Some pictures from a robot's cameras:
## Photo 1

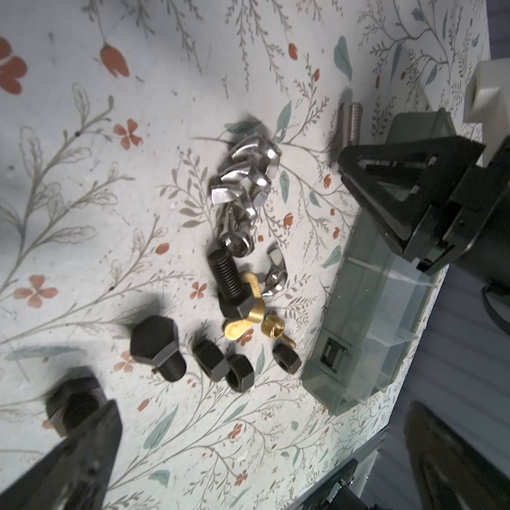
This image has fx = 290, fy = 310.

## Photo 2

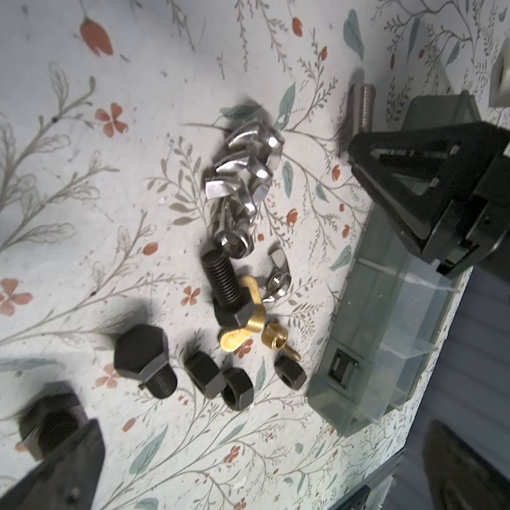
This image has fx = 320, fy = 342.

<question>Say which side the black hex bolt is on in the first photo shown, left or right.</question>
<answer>left</answer>
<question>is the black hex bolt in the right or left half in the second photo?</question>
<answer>left</answer>
